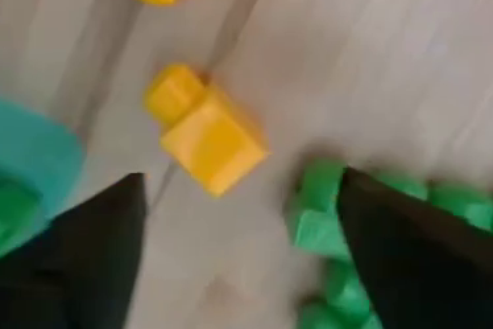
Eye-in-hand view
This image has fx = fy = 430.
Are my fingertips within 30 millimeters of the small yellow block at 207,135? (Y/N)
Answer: N.
